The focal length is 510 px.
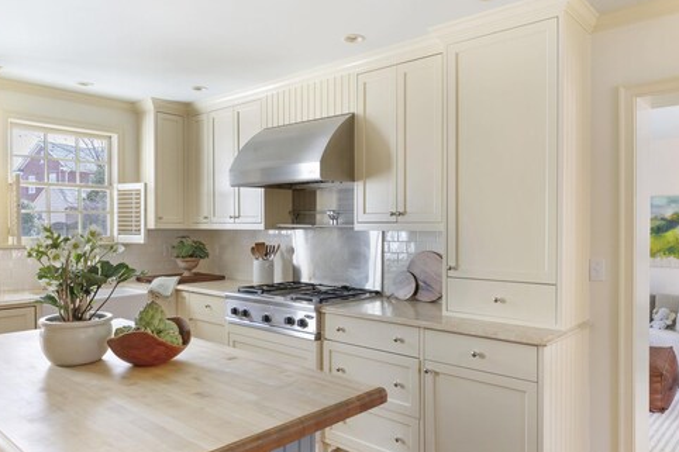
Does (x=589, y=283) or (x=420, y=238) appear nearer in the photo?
(x=589, y=283)

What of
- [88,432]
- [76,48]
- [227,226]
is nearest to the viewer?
[88,432]

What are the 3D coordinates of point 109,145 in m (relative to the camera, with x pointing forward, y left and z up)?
(4.57, 2.01, 0.70)

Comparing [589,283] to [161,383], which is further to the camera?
[589,283]

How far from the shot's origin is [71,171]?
441cm

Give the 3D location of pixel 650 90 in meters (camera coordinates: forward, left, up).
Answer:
(2.40, -1.51, 0.65)

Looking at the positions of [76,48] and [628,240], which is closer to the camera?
[628,240]

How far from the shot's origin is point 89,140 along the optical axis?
177 inches

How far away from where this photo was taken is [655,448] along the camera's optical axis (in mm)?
3103

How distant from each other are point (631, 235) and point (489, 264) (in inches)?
28.4

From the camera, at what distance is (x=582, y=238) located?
2506 mm

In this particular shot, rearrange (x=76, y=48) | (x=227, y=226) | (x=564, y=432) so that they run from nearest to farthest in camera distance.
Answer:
(x=564, y=432)
(x=76, y=48)
(x=227, y=226)

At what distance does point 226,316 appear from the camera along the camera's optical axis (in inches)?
144

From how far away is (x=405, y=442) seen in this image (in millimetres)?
2637

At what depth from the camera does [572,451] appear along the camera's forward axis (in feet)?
7.90

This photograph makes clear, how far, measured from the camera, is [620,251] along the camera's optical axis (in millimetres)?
2484

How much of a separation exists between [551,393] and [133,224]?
141 inches

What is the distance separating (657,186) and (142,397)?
608 cm

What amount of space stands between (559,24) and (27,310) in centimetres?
363

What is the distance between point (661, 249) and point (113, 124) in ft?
19.1

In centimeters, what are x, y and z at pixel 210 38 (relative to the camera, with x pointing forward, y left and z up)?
(302, 74, 108)

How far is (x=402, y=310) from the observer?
9.46 feet

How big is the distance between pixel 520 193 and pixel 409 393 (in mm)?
1176
